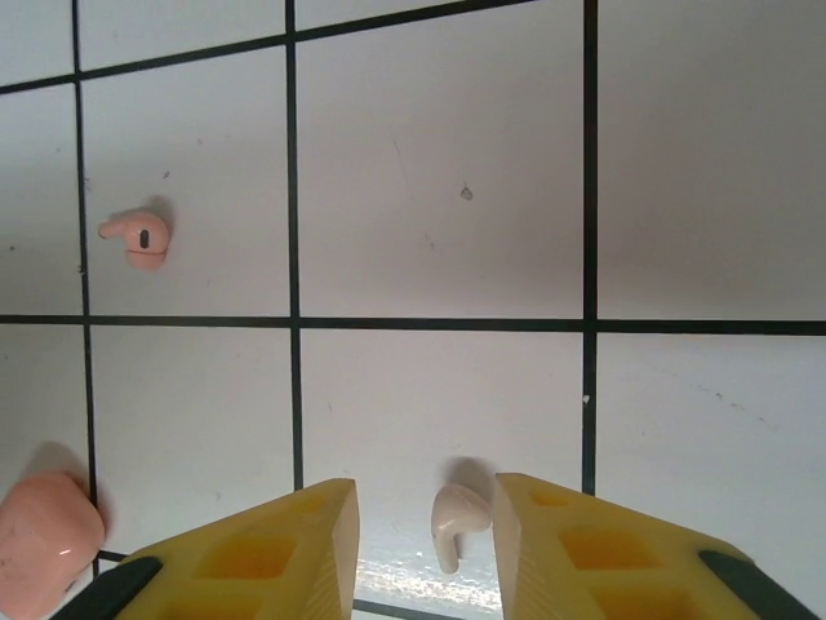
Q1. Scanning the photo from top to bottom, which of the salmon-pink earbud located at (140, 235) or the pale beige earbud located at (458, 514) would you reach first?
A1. The salmon-pink earbud.

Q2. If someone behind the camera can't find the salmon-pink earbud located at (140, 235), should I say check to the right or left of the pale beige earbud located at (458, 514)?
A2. Left.

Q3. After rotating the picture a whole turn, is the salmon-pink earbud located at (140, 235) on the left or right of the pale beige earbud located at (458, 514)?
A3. Left.

